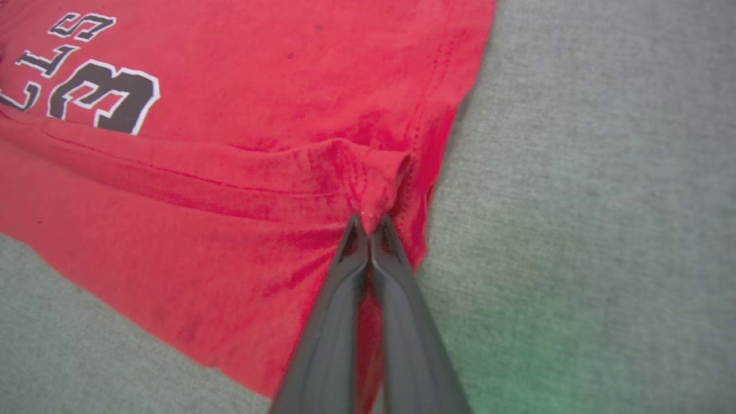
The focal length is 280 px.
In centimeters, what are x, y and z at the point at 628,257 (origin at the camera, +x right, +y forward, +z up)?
(8.1, 8.2, -1.7)

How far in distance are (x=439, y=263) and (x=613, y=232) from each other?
0.181 feet

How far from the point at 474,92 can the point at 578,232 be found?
6.2 centimetres

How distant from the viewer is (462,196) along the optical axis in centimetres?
9.6

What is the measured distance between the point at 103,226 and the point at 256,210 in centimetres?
7.4

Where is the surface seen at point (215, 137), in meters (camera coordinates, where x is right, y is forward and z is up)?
(-0.065, 0.120, 0.028)

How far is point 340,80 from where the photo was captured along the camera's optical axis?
0.118 meters

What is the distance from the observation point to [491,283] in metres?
0.087

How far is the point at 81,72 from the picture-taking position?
0.513 ft

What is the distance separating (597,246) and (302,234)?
0.096 m

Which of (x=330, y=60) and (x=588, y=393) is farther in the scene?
(x=330, y=60)

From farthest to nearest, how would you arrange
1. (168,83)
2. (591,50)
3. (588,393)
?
1. (168,83)
2. (591,50)
3. (588,393)

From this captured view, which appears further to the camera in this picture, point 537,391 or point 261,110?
point 261,110

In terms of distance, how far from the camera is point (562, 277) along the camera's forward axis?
84 millimetres

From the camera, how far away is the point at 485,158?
0.323 feet

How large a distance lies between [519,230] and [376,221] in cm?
4.6

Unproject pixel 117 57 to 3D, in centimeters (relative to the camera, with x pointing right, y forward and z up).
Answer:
(-14.3, 15.4, 8.4)

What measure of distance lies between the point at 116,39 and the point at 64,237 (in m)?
0.122

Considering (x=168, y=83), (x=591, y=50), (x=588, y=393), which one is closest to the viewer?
(x=588, y=393)

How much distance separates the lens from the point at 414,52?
4.49 inches

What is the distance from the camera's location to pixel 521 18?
0.115 metres

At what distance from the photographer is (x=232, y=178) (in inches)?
4.30

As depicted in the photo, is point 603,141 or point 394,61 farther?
point 394,61
